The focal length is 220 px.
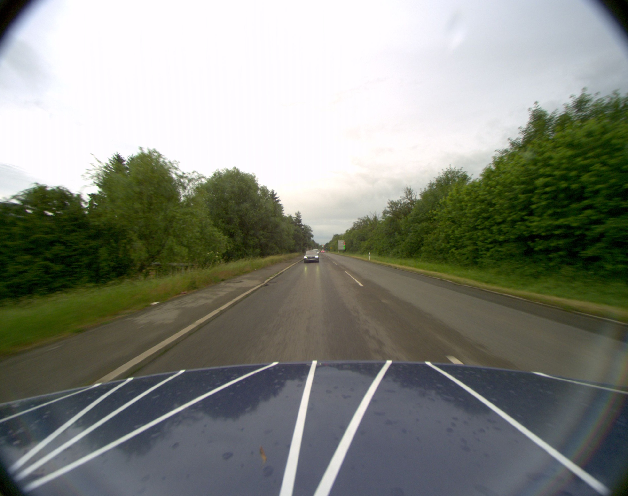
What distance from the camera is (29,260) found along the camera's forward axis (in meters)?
8.20

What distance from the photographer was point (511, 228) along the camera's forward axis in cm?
1129

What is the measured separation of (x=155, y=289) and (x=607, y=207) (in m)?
15.8

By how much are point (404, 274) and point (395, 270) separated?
2.14 metres

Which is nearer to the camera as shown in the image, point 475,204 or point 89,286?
point 89,286

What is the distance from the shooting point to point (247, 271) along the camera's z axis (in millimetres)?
14380

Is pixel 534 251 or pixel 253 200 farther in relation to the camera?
pixel 253 200

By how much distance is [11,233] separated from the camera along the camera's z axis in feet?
26.7

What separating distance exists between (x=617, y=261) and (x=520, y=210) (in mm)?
3809

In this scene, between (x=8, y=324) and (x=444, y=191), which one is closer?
(x=8, y=324)

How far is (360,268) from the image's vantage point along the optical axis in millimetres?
18218

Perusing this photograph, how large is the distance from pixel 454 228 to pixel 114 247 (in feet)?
70.9

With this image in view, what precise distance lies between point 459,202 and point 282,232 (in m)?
20.8

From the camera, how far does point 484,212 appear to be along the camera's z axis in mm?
13011

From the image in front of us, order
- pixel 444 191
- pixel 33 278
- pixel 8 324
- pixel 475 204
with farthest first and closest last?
pixel 444 191 > pixel 475 204 > pixel 33 278 > pixel 8 324

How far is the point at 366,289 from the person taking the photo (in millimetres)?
8775

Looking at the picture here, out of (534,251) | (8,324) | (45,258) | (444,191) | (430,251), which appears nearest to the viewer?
(8,324)

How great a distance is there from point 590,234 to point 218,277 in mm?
15441

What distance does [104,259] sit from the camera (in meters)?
10.2

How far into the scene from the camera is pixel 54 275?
8.73 metres

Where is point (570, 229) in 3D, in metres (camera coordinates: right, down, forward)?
(10.57, -0.86, 9.13)

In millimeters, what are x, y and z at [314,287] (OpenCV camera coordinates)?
(-12, 1635, 9777)

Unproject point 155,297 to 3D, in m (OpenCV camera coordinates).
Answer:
(-4.94, 1.45, 6.80)
